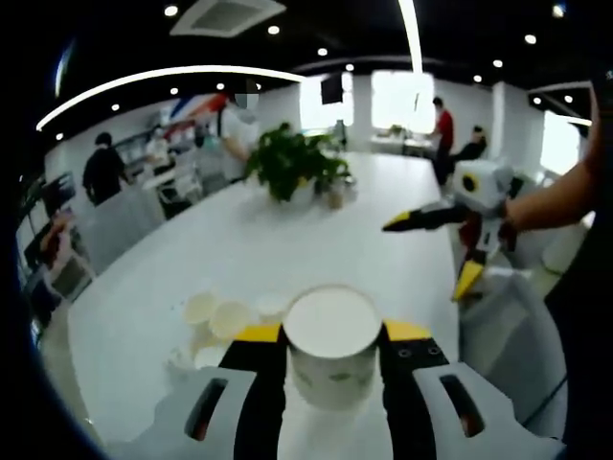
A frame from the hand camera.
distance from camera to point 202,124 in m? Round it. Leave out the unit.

3.68

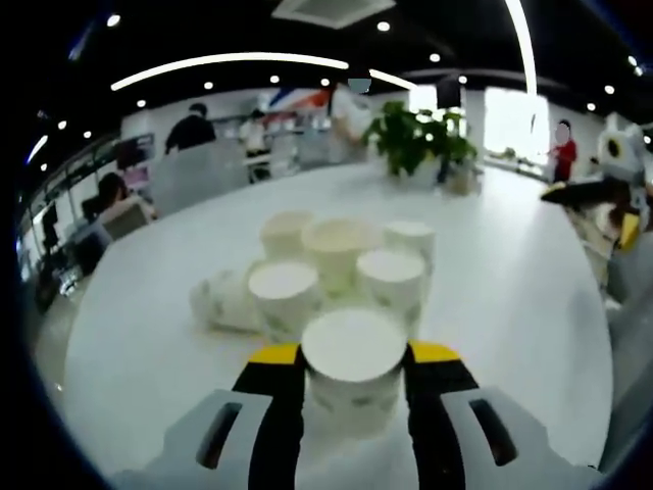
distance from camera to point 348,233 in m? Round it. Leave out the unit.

0.21

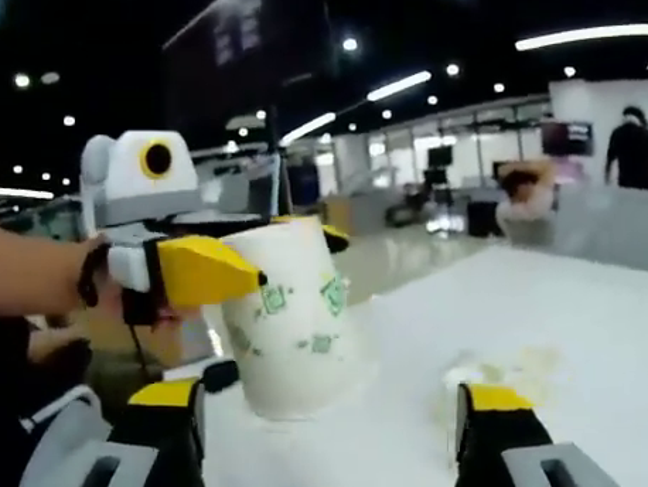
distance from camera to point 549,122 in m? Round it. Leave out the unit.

2.05

